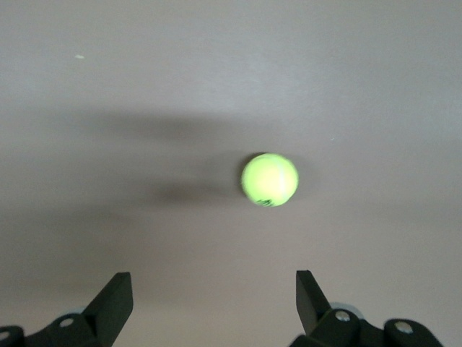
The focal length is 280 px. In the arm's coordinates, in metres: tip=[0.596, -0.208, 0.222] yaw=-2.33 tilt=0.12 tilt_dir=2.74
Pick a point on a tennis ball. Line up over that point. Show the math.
Tennis ball: pixel (270, 175)
Where the gripper would land: (216, 181)
Gap right in the image ≈ 0.066 m
Gap up in the image ≈ 0.018 m
Image right, in the arm's axes = (cos(yaw), sin(yaw)) = (cos(-2.33), sin(-2.33)) = (-0.688, -0.725)
Image up, in the arm's axes = (-sin(yaw), cos(yaw)) = (0.725, -0.688)
Move = gap right × image right + gap up × image up = 0.066 × (-0.688, -0.725) + 0.018 × (0.725, -0.688) = (-0.032, -0.060) m
Target = tip + move = (0.596, -0.208) + (-0.032, -0.060) = (0.564, -0.268) m
Distance to move = √((-0.032)² + (-0.060)²) = 0.068 m
Lined up before the move (within 0.02 m)? 0.068 ≥ 0.02, so no
